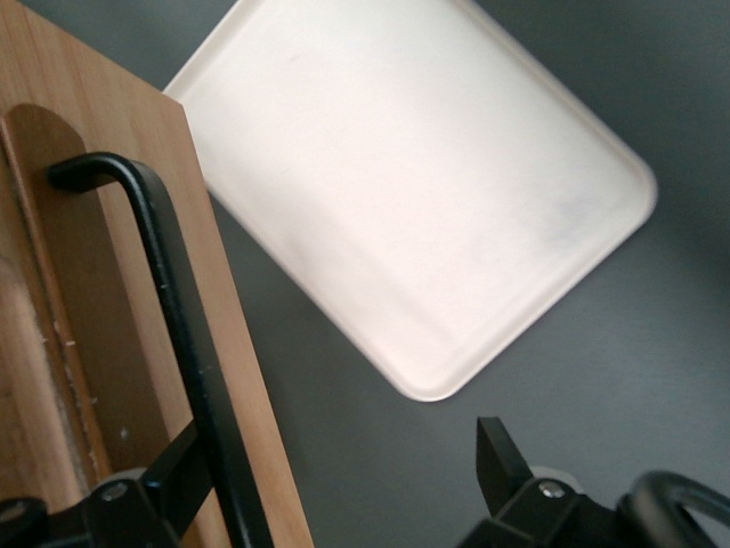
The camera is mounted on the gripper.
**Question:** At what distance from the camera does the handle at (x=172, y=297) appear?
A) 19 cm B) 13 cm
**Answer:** B

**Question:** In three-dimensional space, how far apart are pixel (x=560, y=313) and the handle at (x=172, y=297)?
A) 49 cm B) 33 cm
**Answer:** B

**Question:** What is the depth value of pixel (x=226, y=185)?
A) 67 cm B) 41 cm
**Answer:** B

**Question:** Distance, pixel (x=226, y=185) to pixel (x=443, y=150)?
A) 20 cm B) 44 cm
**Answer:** A

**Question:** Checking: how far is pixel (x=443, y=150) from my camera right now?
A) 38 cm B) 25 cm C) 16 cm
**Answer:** A

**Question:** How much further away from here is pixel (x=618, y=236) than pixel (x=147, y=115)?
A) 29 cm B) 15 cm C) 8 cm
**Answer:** B

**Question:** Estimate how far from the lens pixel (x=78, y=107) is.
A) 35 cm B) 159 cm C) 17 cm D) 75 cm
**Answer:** C

